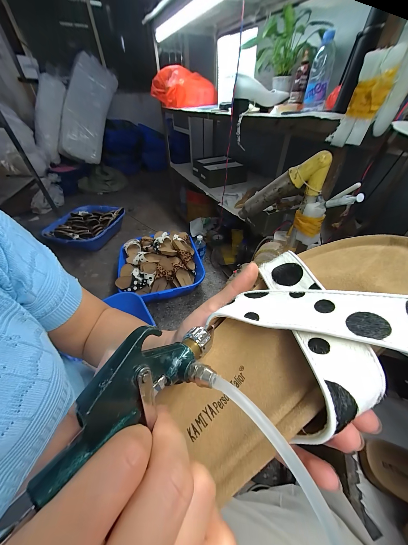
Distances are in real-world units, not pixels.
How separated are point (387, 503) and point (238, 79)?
3.857ft

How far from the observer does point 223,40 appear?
3.267ft

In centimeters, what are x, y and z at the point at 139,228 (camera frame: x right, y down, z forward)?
(-63.7, -42.8, 183.1)

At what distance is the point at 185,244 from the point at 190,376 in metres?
1.221

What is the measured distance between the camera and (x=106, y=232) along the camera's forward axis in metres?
1.569

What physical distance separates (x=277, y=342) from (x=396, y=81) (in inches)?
23.25

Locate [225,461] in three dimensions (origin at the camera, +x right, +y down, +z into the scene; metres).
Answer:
(0.012, 0.107, 0.106)

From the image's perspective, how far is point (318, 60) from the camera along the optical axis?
1.912 feet

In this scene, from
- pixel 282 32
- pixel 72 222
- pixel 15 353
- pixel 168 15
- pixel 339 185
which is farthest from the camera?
pixel 72 222

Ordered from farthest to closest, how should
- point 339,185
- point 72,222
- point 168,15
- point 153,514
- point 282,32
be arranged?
1. point 72,222
2. point 168,15
3. point 282,32
4. point 339,185
5. point 153,514

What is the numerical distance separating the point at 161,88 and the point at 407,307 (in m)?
1.809

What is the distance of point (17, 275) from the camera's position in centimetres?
17.9

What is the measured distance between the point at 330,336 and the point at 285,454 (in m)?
0.062

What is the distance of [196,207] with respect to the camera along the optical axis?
5.591 ft

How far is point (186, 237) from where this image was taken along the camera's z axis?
4.455 ft

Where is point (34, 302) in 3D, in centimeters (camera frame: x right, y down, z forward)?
(-18.1, 3.2, 19.9)

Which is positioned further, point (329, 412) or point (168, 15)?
point (168, 15)

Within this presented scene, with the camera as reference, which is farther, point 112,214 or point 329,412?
point 112,214

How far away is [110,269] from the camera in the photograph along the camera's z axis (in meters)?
1.441

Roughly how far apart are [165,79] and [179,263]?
124.4 cm

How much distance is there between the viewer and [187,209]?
1.867 m

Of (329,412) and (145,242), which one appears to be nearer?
(329,412)

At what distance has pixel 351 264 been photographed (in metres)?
0.146
